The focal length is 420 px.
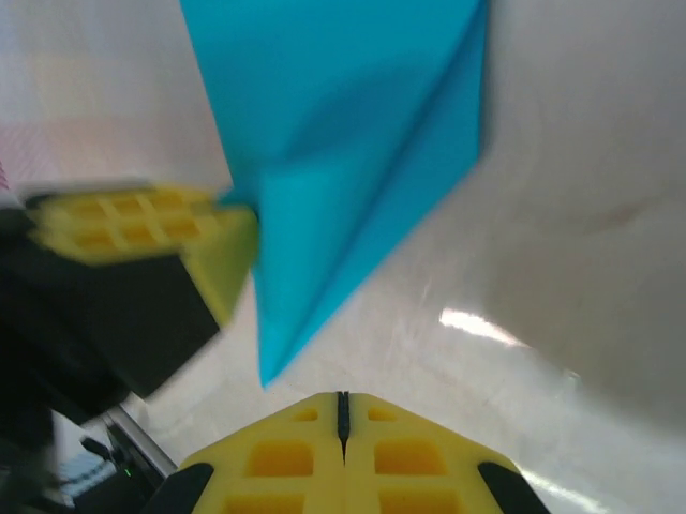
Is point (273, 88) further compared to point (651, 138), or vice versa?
point (273, 88)

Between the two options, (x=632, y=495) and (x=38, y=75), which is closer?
(x=632, y=495)

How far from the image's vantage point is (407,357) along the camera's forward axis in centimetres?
12.3

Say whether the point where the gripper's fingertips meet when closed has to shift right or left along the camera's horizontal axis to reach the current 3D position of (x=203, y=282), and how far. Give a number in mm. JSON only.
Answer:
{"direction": "left", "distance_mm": 42}

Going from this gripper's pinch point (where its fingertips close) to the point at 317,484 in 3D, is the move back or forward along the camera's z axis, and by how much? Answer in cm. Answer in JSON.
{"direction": "back", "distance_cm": 3.5}

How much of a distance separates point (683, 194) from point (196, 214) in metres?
0.123

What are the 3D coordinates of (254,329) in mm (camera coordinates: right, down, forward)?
(-36, 31, 184)

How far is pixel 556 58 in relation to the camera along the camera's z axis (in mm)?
74

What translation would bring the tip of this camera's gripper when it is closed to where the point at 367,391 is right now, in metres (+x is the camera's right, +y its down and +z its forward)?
(0.008, 0.010, 0.049)

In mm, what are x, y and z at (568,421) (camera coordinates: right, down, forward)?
(52, 36, 93)

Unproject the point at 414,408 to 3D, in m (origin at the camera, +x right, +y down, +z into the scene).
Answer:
(0.023, 0.046, 0.127)

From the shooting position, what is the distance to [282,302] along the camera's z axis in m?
0.152

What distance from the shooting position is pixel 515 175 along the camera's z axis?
85 mm

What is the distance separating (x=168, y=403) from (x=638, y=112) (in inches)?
13.11

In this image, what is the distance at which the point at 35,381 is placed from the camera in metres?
0.117

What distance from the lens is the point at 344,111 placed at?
0.110m

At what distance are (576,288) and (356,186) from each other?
0.058 meters

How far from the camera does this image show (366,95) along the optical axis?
4.09 inches

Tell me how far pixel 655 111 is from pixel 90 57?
9.94 inches

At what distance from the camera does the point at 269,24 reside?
11.9 centimetres

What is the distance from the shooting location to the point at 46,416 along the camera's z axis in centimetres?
11.9

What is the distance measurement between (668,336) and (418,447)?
4.9 centimetres

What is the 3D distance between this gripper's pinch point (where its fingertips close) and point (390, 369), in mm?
40

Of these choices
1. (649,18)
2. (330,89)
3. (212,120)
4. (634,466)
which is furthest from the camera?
(212,120)

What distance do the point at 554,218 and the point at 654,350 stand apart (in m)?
0.030

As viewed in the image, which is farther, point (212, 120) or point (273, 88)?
point (212, 120)

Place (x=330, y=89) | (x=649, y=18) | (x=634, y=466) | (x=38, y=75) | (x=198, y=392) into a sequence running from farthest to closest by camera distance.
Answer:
1. (x=38, y=75)
2. (x=198, y=392)
3. (x=330, y=89)
4. (x=634, y=466)
5. (x=649, y=18)
